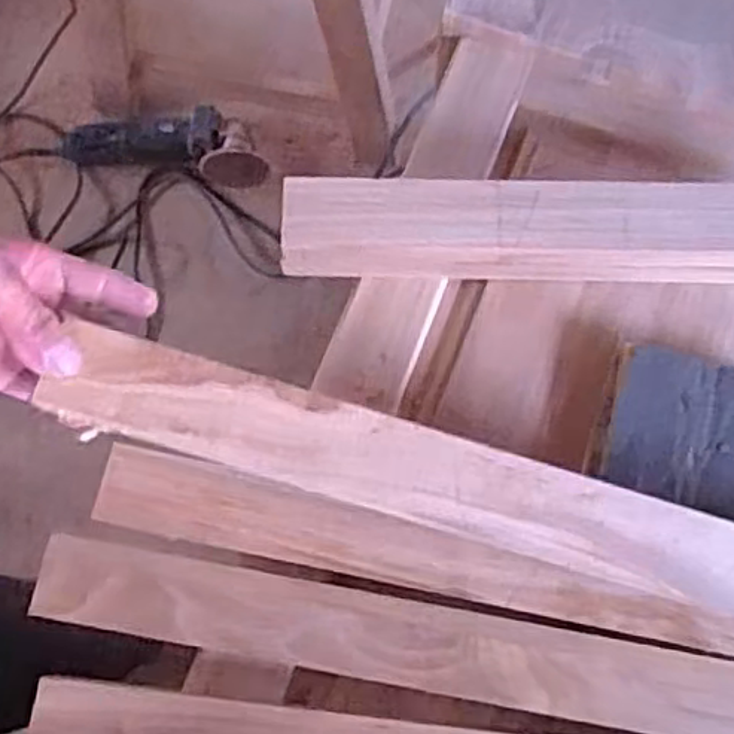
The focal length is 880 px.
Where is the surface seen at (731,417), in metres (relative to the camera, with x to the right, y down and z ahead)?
(0.233, 0.032, 0.558)

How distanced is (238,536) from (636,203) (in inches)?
12.67

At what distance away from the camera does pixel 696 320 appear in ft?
1.921

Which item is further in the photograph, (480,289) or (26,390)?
(480,289)

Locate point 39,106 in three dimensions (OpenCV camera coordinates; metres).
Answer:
(-0.473, -0.377, 1.273)

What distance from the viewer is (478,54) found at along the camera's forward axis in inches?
25.22

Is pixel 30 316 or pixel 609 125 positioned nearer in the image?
pixel 30 316

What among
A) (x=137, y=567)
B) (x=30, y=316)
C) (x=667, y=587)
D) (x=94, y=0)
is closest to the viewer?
(x=30, y=316)

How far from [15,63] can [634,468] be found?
1094mm

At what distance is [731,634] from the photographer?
515 mm

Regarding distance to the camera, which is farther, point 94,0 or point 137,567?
point 94,0

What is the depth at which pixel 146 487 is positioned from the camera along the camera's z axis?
1.789ft

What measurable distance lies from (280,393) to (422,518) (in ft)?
0.328

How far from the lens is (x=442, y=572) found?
20.73 inches

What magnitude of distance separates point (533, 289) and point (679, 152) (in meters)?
0.155

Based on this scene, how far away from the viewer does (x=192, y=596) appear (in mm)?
528

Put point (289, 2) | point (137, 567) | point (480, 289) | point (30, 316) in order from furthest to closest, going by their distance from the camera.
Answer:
point (289, 2), point (480, 289), point (137, 567), point (30, 316)

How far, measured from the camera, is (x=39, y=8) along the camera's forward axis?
1226 mm

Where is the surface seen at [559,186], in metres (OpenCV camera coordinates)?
(0.124, -0.116, 0.559)

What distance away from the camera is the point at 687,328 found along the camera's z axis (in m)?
0.585

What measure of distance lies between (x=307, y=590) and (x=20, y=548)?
698mm

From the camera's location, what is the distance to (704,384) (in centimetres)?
56.0

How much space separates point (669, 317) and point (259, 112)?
2.591 feet
